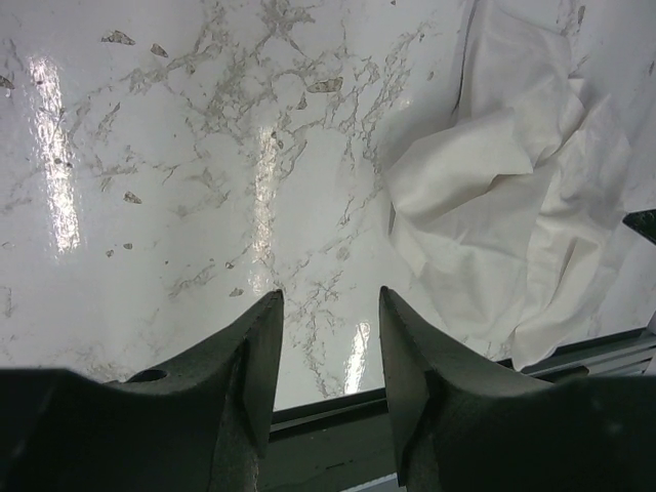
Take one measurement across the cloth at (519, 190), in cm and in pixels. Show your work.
True size: about 25.7 cm
Edges: (446, 323), (580, 80)
Size in pixels = sqrt((580 - 446)^2 + (323 - 80)^2) = 277 px
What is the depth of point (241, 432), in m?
0.081
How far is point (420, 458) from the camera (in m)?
0.078
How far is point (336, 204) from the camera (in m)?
0.319
